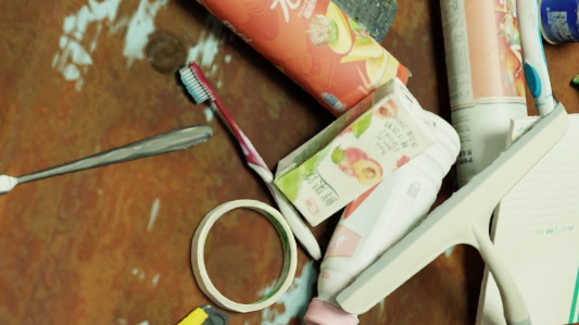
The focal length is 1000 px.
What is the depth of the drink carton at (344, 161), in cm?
77.4
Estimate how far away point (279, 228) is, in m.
0.76
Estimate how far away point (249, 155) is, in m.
0.77
